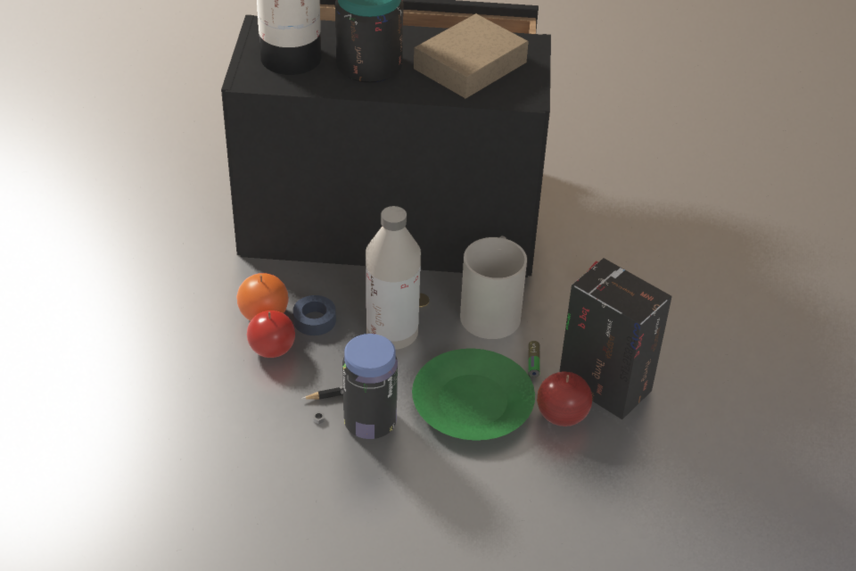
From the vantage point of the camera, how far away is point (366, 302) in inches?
68.60

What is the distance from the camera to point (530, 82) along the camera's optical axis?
1.647 meters

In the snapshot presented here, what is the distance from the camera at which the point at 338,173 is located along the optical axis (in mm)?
1689

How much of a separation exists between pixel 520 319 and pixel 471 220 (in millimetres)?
143

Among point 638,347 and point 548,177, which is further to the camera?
point 548,177

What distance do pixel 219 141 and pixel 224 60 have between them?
0.706 ft

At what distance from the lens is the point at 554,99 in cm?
208.8

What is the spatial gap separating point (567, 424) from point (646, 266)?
13.05 inches

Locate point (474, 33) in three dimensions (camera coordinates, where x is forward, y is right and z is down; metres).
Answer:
(1.665, 0.059, -0.315)

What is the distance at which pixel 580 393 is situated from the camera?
5.125 ft

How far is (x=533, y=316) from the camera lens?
1.733 meters

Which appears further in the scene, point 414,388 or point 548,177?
point 548,177

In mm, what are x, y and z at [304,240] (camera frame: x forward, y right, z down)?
(1771, -164, -60)

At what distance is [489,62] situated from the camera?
1618 mm

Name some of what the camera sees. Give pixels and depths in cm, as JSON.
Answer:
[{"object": "bottle", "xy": [393, 280], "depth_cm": 160.0}]

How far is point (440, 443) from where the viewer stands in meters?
1.572

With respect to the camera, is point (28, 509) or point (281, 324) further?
point (281, 324)

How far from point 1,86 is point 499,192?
2.845 ft
